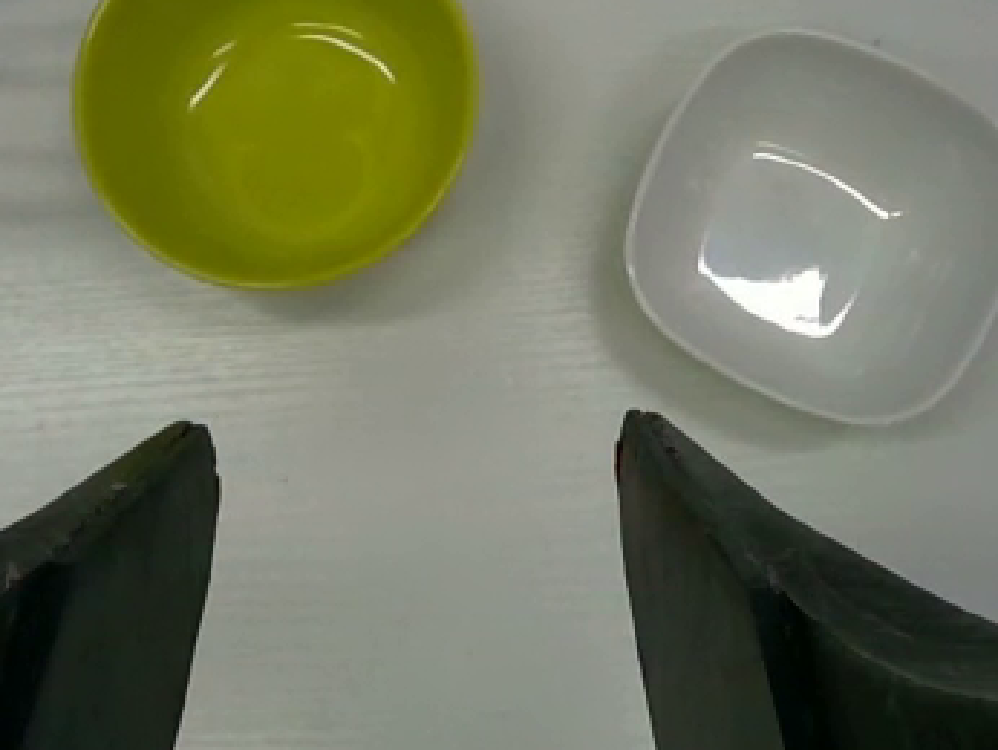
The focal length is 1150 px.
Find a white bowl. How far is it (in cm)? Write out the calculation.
Location: (832, 206)
Opposite edges: (659, 142), (994, 310)
Apparent size = √((994 − 659)² + (310 − 142)²) = 375 px
Actual size ≈ 10.5 cm
Depth = focal length × actual size ÷ apparent size = 1150 × 10.5 ÷ 375 = 32.2 cm
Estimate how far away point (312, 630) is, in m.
0.345
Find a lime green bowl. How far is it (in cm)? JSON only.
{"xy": [272, 90], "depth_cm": 35.8}
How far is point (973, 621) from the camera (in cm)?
8.3
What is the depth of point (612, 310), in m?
0.356
